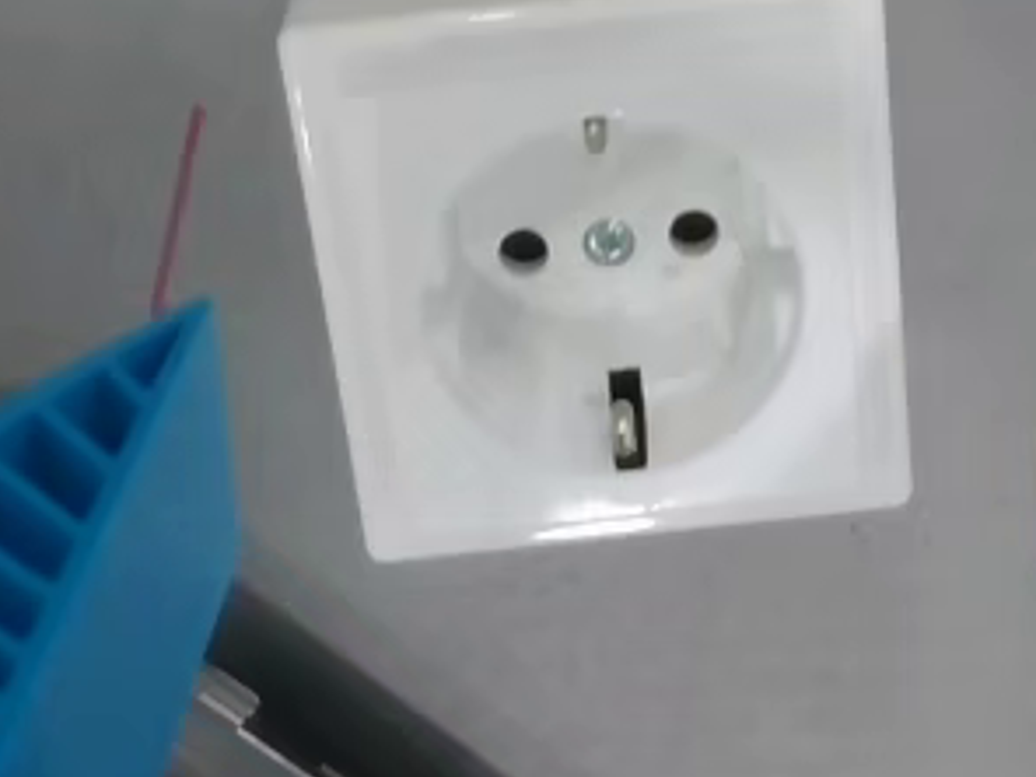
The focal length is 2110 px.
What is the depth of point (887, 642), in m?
0.294
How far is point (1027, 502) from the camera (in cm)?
28.6
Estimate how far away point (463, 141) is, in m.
0.215
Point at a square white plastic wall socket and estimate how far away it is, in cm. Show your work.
Location: (593, 127)
Opposite edges: (317, 249), (891, 185)
Apparent size = √((891 − 317)² + (249 − 185)²) = 578 px
Real size ≈ 6.0 cm
Depth = focal length × real size ÷ apparent size = 2110 × 6.0 ÷ 578 = 21.9 cm
